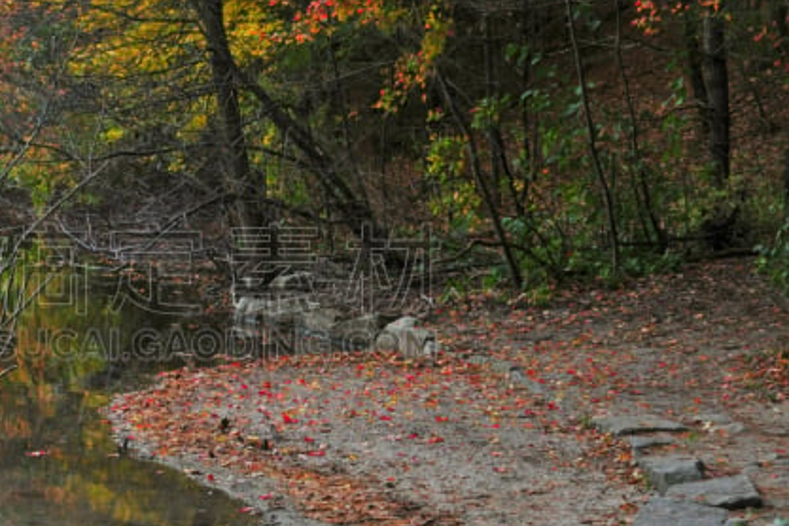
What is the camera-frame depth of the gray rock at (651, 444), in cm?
868.0
